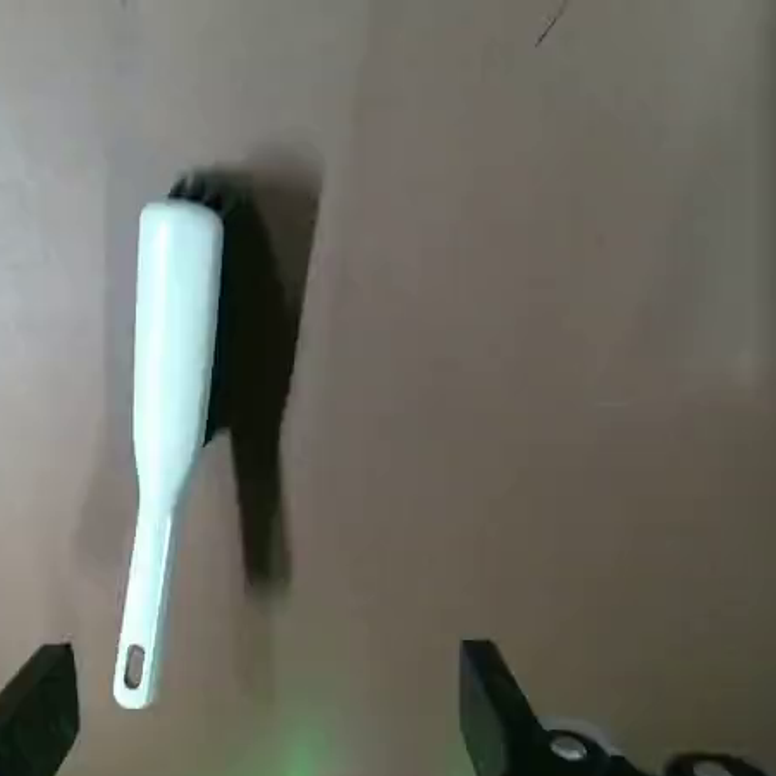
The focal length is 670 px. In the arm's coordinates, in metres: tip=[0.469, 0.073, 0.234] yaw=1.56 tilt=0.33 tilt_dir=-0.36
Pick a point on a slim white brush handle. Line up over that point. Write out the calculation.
Slim white brush handle: at (179, 231)
Where the gripper would land: (344, 341)
Error right in the picture: about -0.068 m
Error up in the picture: about 0.068 m
Picture right, in the arm's axes = (cos(yaw), sin(yaw)) = (cos(1.56), sin(1.56)) = (0.011, 1.000)
Picture up, in the arm's axes = (-sin(yaw), cos(yaw)) = (-1.000, 0.011)
Move = error right * picture right + error up * picture up = -0.068 * (0.011, 1.000) + 0.068 * (-1.000, 0.011) = (-0.069, -0.067) m
Goal = tip + move = (0.469, 0.073) + (-0.069, -0.067) = (0.400, 0.006) m
Distance to move = sqrt((-0.069)^2 + (-0.067)^2) = 0.096 m
Already lined up (within 0.02 m)? 0.096 >= 0.02, so no
